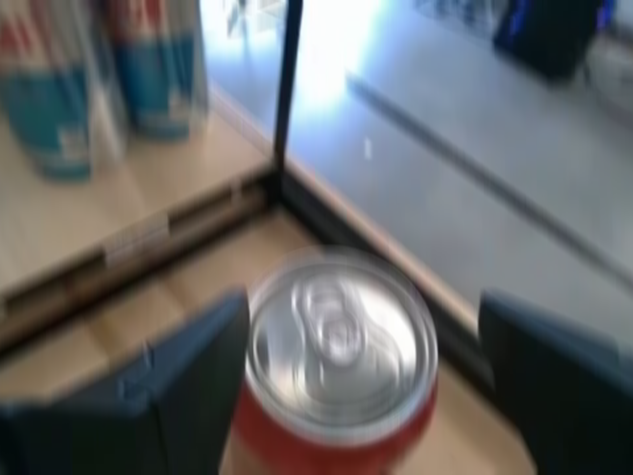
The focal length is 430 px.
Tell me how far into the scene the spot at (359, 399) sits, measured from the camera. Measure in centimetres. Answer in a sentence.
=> It's roughly 10.8 cm from the lens.
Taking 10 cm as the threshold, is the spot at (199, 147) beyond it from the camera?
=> yes
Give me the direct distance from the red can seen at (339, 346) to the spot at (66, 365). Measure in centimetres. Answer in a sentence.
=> They're about 17.5 cm apart.
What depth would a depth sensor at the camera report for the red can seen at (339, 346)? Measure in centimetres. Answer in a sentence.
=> Its depth is about 11.5 cm.
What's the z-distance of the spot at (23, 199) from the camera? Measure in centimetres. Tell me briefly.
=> Estimated at 22.7 cm.
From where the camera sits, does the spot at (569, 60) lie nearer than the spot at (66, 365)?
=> no
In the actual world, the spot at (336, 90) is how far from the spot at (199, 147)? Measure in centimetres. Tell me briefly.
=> About 189.0 cm.
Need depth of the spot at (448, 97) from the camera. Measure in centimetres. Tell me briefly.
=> Maybe 213.0 cm.
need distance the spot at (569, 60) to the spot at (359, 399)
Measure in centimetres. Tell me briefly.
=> 281.2 cm
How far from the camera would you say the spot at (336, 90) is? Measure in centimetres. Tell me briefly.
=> 203.8 cm from the camera.
